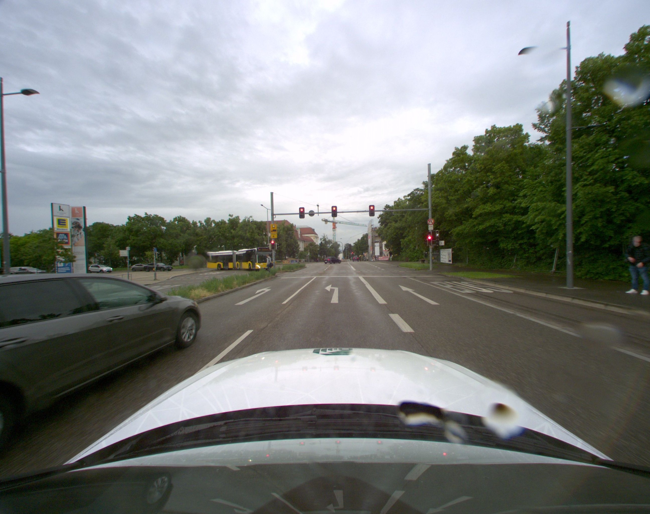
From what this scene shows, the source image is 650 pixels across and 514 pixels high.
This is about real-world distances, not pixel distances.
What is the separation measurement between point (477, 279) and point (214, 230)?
6704 centimetres

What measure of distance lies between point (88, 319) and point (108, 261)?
82.3m

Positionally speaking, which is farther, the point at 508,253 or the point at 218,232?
the point at 218,232

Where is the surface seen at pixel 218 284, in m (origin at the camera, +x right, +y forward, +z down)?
(-5.13, 11.19, 1.31)

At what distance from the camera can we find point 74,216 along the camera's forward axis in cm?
3394

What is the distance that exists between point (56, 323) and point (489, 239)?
24.4m

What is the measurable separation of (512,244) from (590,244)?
539cm

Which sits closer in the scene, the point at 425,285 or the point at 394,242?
the point at 425,285

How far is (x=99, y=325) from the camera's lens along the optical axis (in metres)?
2.77

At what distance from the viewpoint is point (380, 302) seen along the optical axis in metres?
8.02

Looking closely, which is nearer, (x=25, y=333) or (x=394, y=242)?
(x=25, y=333)

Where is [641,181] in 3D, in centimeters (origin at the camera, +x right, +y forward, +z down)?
(1211, 945, -283)

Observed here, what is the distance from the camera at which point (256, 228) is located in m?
76.6

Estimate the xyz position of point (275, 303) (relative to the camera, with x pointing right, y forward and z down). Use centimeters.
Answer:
(-177, 798, 156)

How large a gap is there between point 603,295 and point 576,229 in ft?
16.4

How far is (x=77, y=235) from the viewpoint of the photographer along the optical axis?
1338 inches

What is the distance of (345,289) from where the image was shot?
35.0 ft

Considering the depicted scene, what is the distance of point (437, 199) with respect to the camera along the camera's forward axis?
78.9 feet

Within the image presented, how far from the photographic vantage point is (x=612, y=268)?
1136cm

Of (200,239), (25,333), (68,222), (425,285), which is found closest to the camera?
(25,333)

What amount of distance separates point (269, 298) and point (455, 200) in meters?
25.5

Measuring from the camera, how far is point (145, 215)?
194 ft

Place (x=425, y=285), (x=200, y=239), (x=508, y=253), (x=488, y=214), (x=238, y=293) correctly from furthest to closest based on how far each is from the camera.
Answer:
(x=200, y=239)
(x=488, y=214)
(x=508, y=253)
(x=425, y=285)
(x=238, y=293)
